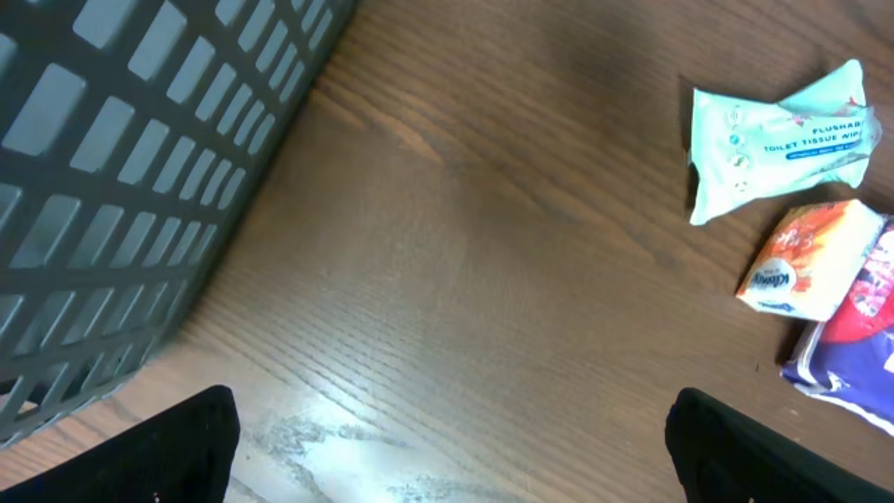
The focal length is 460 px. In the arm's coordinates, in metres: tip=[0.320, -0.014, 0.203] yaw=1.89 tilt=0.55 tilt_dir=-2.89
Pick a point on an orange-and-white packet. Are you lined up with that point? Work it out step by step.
Orange-and-white packet: at (815, 252)
Spot straight below the gripper: (436, 330)
Gap right in the image ~ 0.224 m
Gap up in the image ~ 0.050 m
Image right, in the arm's axes = (cos(yaw), sin(yaw)) = (cos(1.89), sin(1.89)) = (-0.314, 0.949)
Image up, in the arm's axes = (-sin(yaw), cos(yaw)) = (-0.949, -0.314)
Move = gap right * image right + gap up * image up = 0.224 * (-0.314, 0.949) + 0.050 * (-0.949, -0.314) = (-0.118, 0.197) m
New position = tip + move = (0.320, -0.014) + (-0.118, 0.197) = (0.202, 0.183) m
Length of the move = sqrt((-0.118)**2 + 0.197**2) = 0.230 m
Lined up (within 0.02 m)? 0.230 >= 0.02, so no
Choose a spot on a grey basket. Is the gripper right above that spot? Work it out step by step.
Grey basket: at (154, 85)
Spot straight below the gripper: (436, 330)
Gap right in the image ~ -0.105 m
Gap up in the image ~ 0.099 m
Image right, in the arm's axes = (cos(yaw), sin(yaw)) = (cos(1.89), sin(1.89)) = (-0.314, 0.949)
Image up, in the arm's axes = (-sin(yaw), cos(yaw)) = (-0.949, -0.314)
Move = gap right * image right + gap up * image up = -0.105 * (-0.314, 0.949) + 0.099 * (-0.949, -0.314) = (-0.061, -0.131) m
New position = tip + move = (0.320, -0.014) + (-0.061, -0.131) = (0.259, -0.145) m
Length of the move = sqrt((-0.061)**2 + (-0.131)**2) = 0.145 m
Lined up (within 0.02 m)? 0.145 >= 0.02, so no
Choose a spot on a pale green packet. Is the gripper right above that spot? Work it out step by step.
Pale green packet: at (771, 148)
Spot straight below the gripper: (436, 330)
Gap right in the image ~ 0.206 m
Gap up in the image ~ 0.115 m
Image right, in the arm's axes = (cos(yaw), sin(yaw)) = (cos(1.89), sin(1.89)) = (-0.314, 0.949)
Image up, in the arm's axes = (-sin(yaw), cos(yaw)) = (-0.949, -0.314)
Move = gap right * image right + gap up * image up = 0.206 * (-0.314, 0.949) + 0.115 * (-0.949, -0.314) = (-0.174, 0.159) m
New position = tip + move = (0.320, -0.014) + (-0.174, 0.159) = (0.146, 0.145) m
Length of the move = sqrt((-0.174)**2 + 0.159**2) = 0.236 m
Lined up (within 0.02 m)? 0.236 >= 0.02, so no
